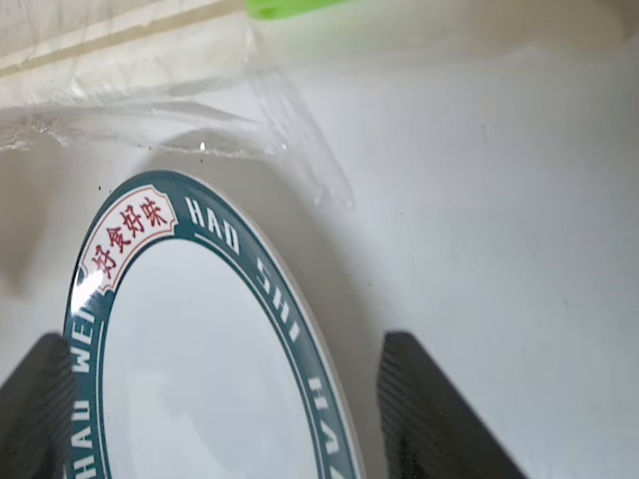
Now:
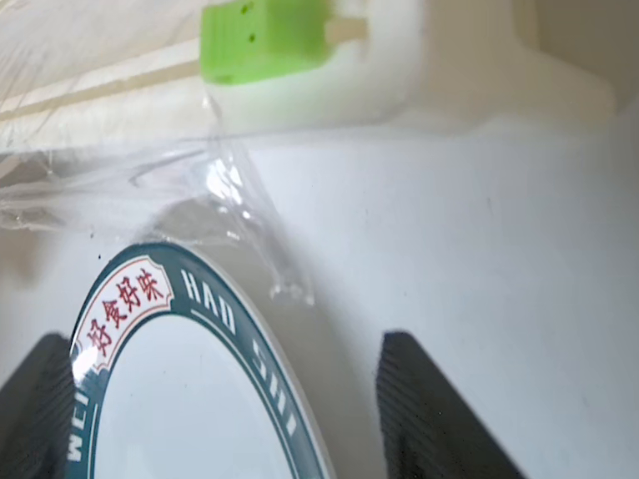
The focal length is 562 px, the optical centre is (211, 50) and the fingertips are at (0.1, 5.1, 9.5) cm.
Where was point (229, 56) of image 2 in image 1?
out of view
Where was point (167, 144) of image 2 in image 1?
[198, 83]
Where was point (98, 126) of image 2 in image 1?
[117, 63]
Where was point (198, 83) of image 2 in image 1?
[237, 19]
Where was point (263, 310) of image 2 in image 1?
[268, 231]
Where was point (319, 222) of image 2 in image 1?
[339, 145]
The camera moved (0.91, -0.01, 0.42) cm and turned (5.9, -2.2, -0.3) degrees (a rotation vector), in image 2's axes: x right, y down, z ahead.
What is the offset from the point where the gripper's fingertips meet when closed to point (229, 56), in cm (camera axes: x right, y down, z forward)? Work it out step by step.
Match in image 1: out of view, so can't triangulate
Depth by eye ≈ 8.4 cm
Right of the camera = (x − centre x) × depth / focal length = (229 − 211) × 8.4 / 562 = 0.3 cm
Down from the camera = (y − centre y) × depth / focal length = (56 − 50) × 8.4 / 562 = 0.1 cm
From the fingertips = (right, down, depth) − fingertips = (0.3, 0.1, 8.4) − (0.1, 5.1, 9.5) = (0.2, -5.0, -1.1) cm
Between the fingers? no
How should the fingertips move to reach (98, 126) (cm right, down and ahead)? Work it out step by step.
Match in image 1: (117, 63)
Lens distortion: small
Without the rotation = (117, 63) rotated by (-5.9, 2.2, 0.3) degrees = (138, 121)
Shift in x = 138 − 98 = 40 px
Pixels from centre = 138 − 211 = -73 px
Depth = (focal length × move right − pixels from centre × move ahead) / shift = (562 × 0.91 − (-73) × 0.42) / 40 = (511.42 − (-30.66)) / 40 = 542.08 / 40 = 13.6 cm
Right of the camera = (x − centre x) × depth / focal length = (98 − 211) × 13.6 / 562 = -2.7 cm
Down from the camera = (y − centre y) × depth / focal length = (126 − 50) × 13.6 / 562 = 1.8 cm
From the fingertips = (right, down, depth) − fingertips = (-2.7, 1.8, 13.6) − (0.1, 5.1, 9.5) = (-2.8, -3.3, 4.1) cm
Between the fingers? no
